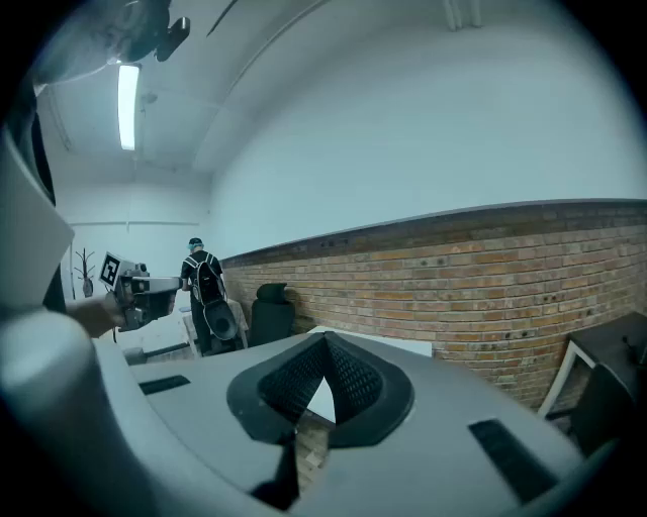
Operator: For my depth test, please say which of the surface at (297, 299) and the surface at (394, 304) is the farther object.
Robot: the surface at (297, 299)
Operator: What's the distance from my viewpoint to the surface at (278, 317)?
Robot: 1.15 m
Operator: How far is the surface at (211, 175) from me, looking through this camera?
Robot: 2.43 m
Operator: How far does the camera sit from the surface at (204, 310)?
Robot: 1.32 m
